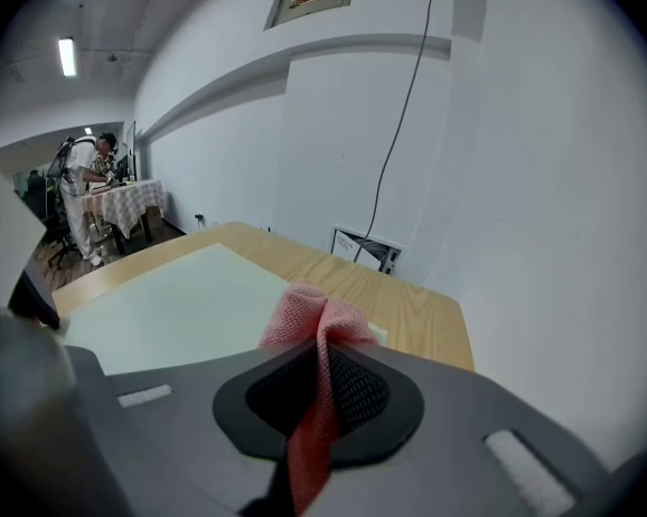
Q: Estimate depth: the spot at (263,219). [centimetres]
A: ~104.2 centimetres
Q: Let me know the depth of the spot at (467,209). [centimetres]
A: ~33.4 centimetres
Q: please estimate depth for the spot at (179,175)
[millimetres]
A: ~1384 millimetres
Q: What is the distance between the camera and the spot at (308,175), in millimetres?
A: ~674 millimetres
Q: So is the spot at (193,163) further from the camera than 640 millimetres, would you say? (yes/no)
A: yes
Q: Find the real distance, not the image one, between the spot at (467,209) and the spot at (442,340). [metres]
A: ~0.338 metres
